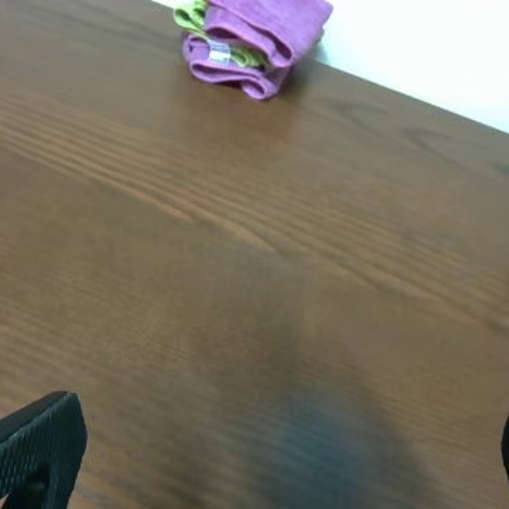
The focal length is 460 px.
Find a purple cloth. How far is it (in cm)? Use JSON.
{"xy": [276, 26], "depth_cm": 41.4}
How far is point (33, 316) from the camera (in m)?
0.244
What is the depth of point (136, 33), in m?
0.504
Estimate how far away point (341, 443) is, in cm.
24.1
